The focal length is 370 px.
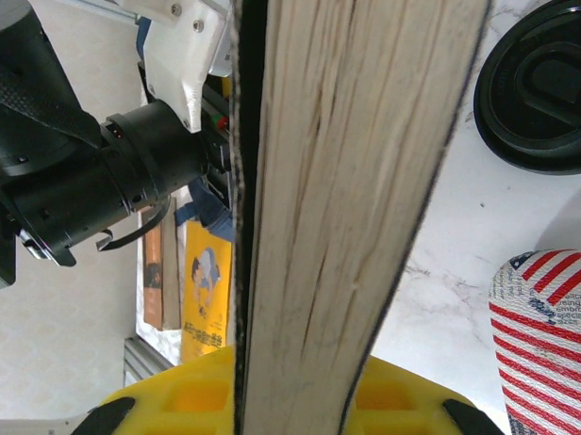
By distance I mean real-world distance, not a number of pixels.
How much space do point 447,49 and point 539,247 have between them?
0.647 feet

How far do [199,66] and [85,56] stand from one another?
28.86 inches

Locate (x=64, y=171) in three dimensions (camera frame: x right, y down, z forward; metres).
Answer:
(-0.121, -0.024, 0.196)

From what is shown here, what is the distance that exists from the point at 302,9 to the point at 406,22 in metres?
0.012

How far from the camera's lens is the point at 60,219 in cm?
19.8

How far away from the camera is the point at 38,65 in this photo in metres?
0.156

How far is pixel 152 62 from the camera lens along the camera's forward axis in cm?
21.9

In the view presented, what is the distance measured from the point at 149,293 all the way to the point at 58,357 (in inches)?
10.85

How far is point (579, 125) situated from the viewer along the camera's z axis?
0.555ft

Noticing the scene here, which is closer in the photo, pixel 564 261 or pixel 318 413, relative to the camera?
pixel 318 413

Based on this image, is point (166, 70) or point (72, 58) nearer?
point (166, 70)

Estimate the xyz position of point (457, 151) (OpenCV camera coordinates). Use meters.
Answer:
(0.106, -0.042, 0.235)

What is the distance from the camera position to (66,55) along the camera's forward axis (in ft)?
2.440

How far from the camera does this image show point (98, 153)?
20.6 cm

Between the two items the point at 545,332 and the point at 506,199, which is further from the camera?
the point at 506,199

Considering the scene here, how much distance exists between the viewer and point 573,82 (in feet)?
0.561

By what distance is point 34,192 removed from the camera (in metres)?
0.190

